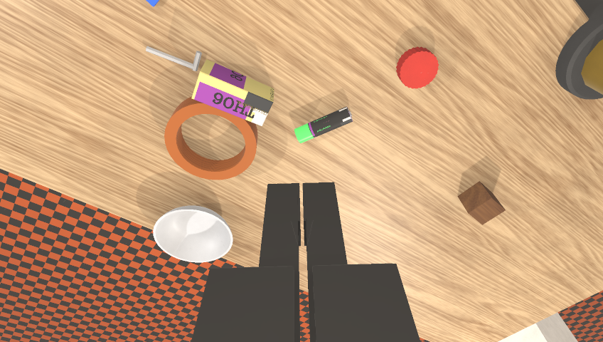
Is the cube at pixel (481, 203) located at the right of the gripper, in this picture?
Yes
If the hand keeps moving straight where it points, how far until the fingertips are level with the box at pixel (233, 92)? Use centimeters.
22.8 centimeters
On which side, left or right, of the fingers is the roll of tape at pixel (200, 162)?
Left
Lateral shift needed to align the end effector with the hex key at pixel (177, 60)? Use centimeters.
12.0 centimeters left
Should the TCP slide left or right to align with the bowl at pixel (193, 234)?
Left
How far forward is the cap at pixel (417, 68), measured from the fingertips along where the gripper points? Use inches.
10.0 inches
